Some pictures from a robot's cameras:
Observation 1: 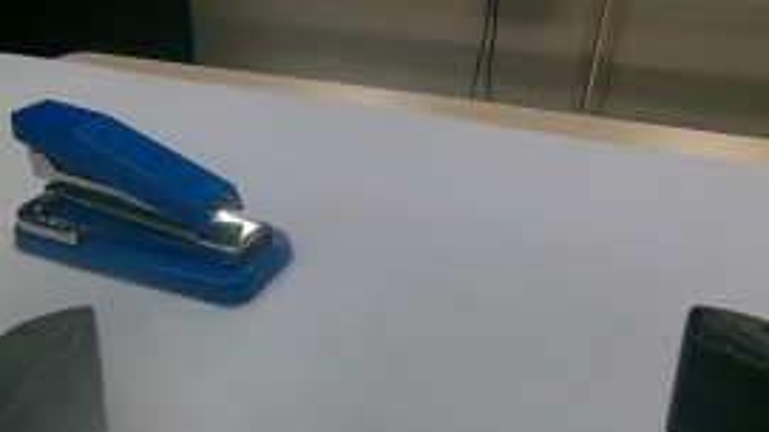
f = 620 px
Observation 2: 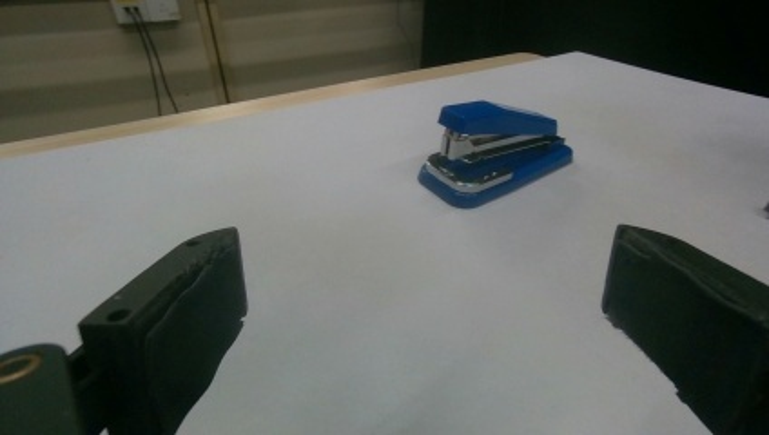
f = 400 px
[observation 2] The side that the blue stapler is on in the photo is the right.
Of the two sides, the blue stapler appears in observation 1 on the left.
